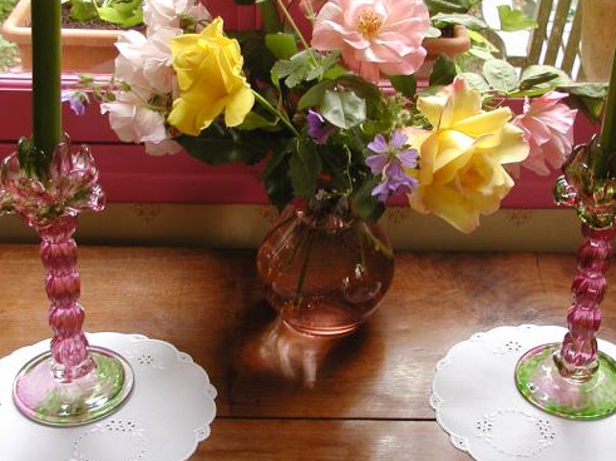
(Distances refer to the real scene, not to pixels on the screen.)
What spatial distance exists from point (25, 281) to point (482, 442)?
1.73 feet

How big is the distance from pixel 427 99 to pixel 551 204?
0.44m

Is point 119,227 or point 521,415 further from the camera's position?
point 119,227

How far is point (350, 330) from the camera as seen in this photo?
0.98 m

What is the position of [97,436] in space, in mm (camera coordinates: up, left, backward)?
(-180, 184, -837)

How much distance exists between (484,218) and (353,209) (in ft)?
0.97

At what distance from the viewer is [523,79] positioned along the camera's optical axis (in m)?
0.87

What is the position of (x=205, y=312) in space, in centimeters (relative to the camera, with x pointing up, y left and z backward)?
(-9, 11, -102)

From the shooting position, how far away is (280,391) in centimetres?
90

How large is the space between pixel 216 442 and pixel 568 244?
544 mm

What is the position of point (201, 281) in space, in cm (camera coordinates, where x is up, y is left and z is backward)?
(-6, 12, -106)

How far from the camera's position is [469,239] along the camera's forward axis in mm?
1165

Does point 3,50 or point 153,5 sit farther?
point 3,50

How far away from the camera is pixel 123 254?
3.63 ft

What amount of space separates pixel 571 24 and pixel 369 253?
41 cm

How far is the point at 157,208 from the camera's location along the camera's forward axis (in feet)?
3.74

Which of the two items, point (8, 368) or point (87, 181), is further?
point (8, 368)

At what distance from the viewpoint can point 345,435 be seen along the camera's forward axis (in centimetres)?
85

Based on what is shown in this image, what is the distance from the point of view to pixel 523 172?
110 cm

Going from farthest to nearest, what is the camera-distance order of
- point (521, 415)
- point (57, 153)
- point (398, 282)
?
point (398, 282) > point (521, 415) > point (57, 153)

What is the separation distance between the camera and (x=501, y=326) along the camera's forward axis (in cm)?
101

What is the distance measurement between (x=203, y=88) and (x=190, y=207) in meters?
0.42

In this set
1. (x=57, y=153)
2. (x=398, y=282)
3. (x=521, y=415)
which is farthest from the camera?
(x=398, y=282)
